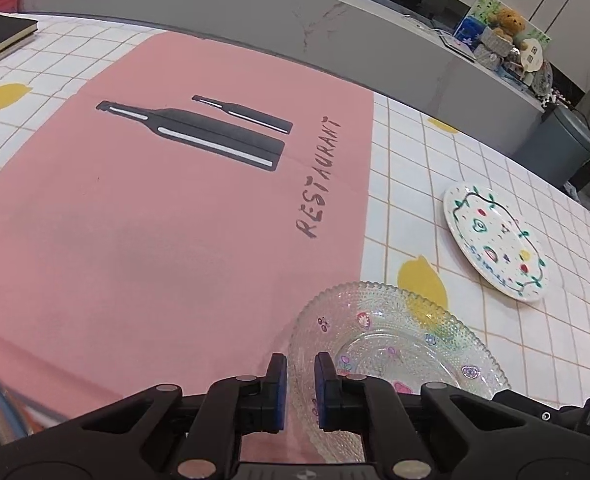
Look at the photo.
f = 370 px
Prompt: Compute the depth of point (x=435, y=14) in camera coordinates. A rough figure will do. Write numbers in words.
Response: One hundred thirty-two centimetres.

Prompt: Where along the depth axis is point (x=532, y=338), counting from the camera? A rough figure will do. Write numbers in words.
Response: Twenty-eight centimetres.

Prompt: Say how far point (x=539, y=189) is from the pink placemat at (x=132, y=222). A rough figure will do. Write numbers in words. Don't guess: give "none" if it isn't shown.
Response: Fifty-four centimetres.

